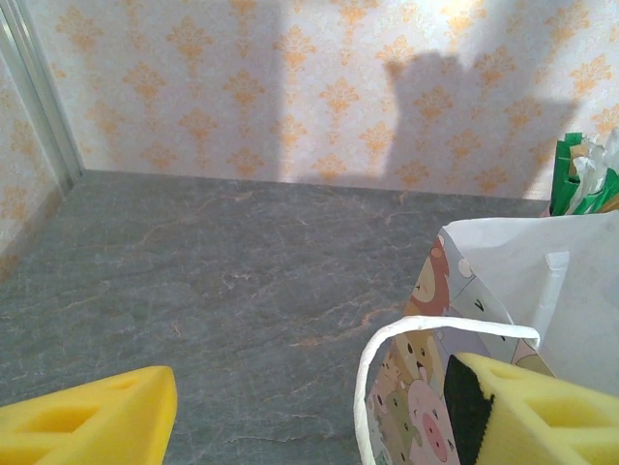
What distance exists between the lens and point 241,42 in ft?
1.679

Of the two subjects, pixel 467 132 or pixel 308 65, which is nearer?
pixel 308 65

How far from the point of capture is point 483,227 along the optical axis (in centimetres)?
20.2

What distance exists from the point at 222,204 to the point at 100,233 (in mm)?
181

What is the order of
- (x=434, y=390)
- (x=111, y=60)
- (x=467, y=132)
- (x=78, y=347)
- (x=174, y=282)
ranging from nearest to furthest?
(x=434, y=390)
(x=78, y=347)
(x=174, y=282)
(x=111, y=60)
(x=467, y=132)

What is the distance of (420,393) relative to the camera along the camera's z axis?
23.6cm

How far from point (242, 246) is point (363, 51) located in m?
0.318

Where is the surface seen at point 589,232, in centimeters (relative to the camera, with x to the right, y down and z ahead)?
(16.5, -0.1, 21.9)

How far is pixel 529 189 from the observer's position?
0.679m

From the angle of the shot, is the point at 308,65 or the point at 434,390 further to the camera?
the point at 308,65

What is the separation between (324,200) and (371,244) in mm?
120

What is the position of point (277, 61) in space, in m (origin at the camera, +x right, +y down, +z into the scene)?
(-0.039, -0.240, 0.529)

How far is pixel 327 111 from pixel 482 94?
23.1 centimetres

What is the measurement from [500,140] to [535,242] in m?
0.461

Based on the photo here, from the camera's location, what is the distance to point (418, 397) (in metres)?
0.240

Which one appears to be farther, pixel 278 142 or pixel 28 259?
pixel 278 142

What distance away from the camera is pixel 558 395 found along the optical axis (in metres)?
0.066

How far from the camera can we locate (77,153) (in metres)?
0.619

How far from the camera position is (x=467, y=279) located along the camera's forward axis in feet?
0.576

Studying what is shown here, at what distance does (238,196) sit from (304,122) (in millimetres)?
158

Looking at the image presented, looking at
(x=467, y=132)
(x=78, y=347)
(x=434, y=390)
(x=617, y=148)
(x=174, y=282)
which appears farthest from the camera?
(x=467, y=132)

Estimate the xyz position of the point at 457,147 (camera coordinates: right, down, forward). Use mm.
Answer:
(252, -141, 623)

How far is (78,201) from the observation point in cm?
58.4
